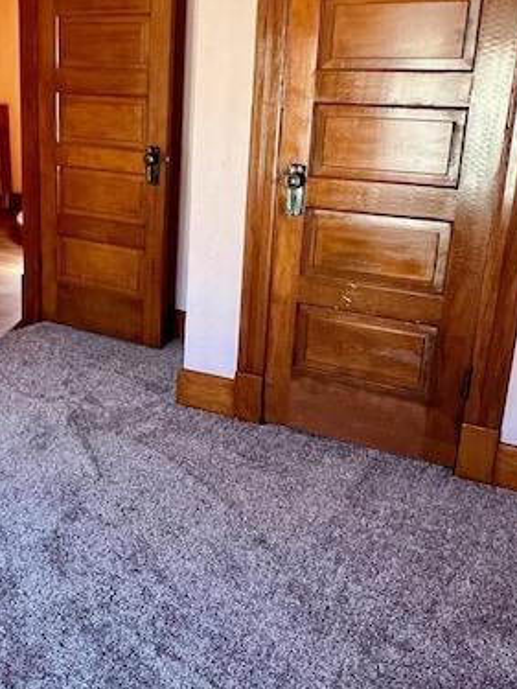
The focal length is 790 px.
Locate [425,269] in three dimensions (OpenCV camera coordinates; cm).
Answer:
(57, -27, 293)

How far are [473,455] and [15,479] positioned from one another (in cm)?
162

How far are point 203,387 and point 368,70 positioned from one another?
4.60 ft

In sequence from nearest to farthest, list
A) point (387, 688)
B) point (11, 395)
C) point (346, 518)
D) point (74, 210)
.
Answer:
1. point (387, 688)
2. point (346, 518)
3. point (11, 395)
4. point (74, 210)

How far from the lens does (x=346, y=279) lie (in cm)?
304

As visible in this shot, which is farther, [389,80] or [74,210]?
[74,210]

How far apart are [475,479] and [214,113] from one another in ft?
5.50

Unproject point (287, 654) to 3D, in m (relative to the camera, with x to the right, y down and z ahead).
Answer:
(0.06, 0.76, 1.99)

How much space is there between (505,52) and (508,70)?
6 cm

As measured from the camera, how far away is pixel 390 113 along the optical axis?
2.83 m

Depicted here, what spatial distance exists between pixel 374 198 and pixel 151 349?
5.30 ft

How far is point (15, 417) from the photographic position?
3.15 meters

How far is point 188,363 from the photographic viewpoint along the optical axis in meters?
3.39

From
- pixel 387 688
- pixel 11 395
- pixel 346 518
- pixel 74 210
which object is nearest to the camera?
pixel 387 688

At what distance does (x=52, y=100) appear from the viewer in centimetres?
400

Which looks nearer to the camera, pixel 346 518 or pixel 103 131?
pixel 346 518

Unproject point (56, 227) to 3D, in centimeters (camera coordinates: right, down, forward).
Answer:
(-112, -65, 421)

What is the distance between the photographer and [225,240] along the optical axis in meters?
3.21

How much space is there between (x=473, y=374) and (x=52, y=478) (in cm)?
152

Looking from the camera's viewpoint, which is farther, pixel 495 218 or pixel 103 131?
pixel 103 131

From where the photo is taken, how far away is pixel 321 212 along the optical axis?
301cm

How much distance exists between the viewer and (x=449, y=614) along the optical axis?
223cm

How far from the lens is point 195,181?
320 cm
